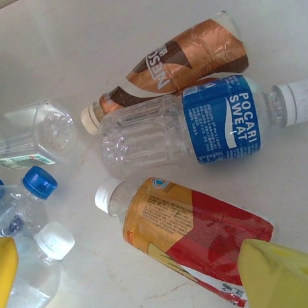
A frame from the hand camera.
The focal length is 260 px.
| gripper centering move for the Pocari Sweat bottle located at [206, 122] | 55 millimetres to the right, then 13 millimetres up |
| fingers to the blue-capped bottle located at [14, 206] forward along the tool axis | 132 millimetres |
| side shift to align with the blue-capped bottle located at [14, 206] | 109 millimetres to the left |
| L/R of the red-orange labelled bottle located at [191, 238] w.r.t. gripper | right |
